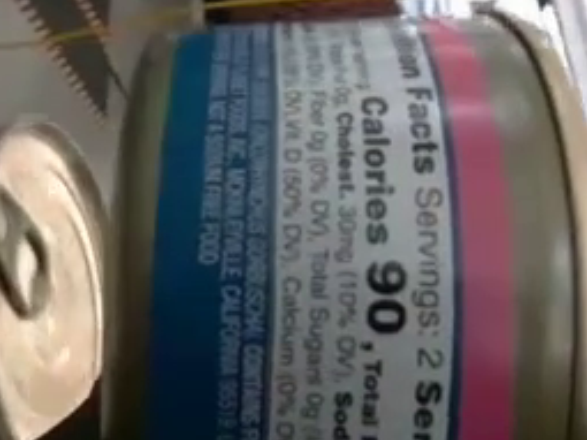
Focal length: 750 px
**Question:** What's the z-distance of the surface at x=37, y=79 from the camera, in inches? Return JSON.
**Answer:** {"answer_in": 117.2}

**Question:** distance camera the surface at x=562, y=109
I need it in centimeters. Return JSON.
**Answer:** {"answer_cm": 7.7}

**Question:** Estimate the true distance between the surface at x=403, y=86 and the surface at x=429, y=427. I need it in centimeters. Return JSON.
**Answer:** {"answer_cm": 3.4}

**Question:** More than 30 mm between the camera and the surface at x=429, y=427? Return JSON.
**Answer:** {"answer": true}

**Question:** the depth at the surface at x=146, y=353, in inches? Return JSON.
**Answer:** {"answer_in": 2.7}

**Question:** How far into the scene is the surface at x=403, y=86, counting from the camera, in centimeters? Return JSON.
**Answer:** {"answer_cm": 7.9}

